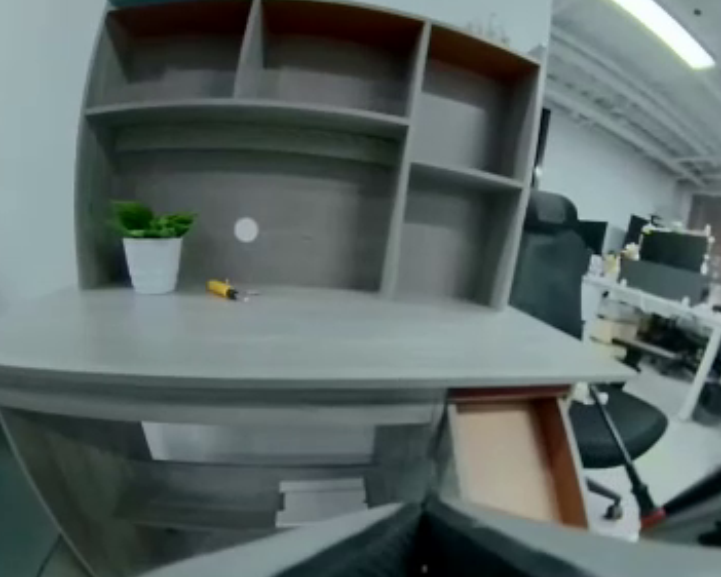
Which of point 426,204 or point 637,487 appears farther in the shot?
point 426,204

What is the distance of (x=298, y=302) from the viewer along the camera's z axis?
54.7 centimetres

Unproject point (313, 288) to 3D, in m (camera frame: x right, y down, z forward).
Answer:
(-0.102, -0.001, 0.677)

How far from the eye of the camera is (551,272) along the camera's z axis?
1.04 metres

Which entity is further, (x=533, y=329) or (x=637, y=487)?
(x=533, y=329)

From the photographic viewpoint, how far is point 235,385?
0.27m

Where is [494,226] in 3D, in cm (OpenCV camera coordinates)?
(30.7, -15.3, 69.2)

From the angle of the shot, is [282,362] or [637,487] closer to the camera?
[637,487]

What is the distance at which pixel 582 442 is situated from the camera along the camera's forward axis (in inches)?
21.72

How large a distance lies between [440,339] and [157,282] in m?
0.51

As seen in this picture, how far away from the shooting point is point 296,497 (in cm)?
57.9

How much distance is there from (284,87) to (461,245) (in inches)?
20.54

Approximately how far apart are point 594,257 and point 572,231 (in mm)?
1978

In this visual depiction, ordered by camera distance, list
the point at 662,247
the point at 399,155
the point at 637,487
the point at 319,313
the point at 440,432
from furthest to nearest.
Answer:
the point at 662,247 > the point at 399,155 > the point at 319,313 > the point at 440,432 > the point at 637,487

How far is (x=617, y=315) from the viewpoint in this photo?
214.2cm

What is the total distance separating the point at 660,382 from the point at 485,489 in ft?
9.65

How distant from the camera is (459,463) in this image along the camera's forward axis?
1.007 ft

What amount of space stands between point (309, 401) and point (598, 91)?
4.06m

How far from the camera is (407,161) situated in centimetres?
55.7

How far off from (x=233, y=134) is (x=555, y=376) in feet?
2.36

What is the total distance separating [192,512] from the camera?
20.76 inches

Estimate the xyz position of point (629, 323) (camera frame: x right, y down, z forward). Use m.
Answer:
(2.398, 0.218, 2.163)

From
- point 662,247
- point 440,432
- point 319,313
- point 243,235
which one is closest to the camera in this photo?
point 440,432
